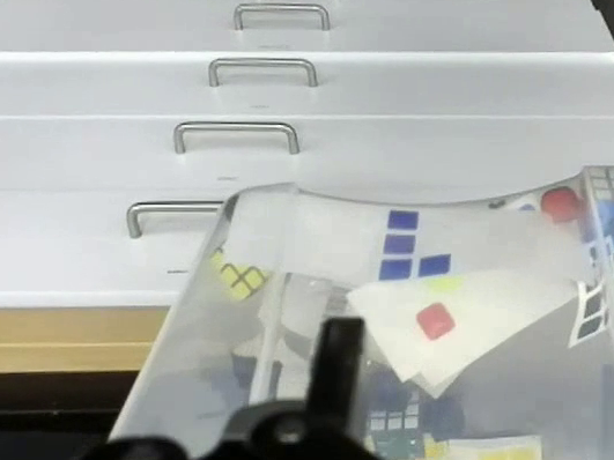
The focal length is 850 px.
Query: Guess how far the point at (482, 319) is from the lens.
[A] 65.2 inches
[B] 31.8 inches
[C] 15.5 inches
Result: C
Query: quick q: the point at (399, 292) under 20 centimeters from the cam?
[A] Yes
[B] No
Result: B
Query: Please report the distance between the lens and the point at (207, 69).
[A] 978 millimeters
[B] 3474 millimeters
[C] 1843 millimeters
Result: A
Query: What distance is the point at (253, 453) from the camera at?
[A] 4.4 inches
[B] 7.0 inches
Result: A
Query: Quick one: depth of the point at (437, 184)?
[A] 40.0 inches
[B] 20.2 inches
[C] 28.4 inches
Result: C
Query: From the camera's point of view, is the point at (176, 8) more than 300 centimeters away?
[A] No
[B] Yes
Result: A
